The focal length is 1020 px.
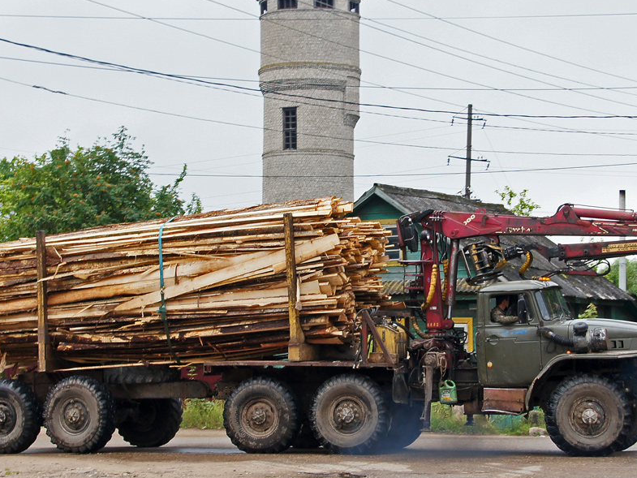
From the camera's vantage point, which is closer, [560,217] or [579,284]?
[560,217]

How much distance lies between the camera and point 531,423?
21.4 m

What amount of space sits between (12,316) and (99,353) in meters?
1.59

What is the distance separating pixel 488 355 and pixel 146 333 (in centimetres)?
539

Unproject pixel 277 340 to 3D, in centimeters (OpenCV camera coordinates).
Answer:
(-63, 157, 1584)

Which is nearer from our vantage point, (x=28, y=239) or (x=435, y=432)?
(x=28, y=239)

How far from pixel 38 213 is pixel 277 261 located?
11695 millimetres

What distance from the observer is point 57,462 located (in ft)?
49.2

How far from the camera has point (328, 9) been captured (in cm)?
5725

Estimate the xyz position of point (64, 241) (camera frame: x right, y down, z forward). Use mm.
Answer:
(-4149, 39, 16839)

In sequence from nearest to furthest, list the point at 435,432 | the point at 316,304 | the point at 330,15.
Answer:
1. the point at 316,304
2. the point at 435,432
3. the point at 330,15

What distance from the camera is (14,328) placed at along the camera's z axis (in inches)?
674

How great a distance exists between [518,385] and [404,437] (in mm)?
2330

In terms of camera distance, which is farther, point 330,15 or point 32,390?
point 330,15

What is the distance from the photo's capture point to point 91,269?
16.6 metres

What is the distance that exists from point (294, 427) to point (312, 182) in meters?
41.4

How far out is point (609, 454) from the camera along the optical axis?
14.3m

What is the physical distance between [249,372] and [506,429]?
655cm

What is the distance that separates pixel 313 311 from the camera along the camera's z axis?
49.9 ft

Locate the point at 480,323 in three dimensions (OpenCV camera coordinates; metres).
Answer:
(2.48, 1.29, 15.58)

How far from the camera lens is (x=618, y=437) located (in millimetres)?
14091

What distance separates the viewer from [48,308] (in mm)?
16838

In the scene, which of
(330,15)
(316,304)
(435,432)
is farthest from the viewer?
(330,15)
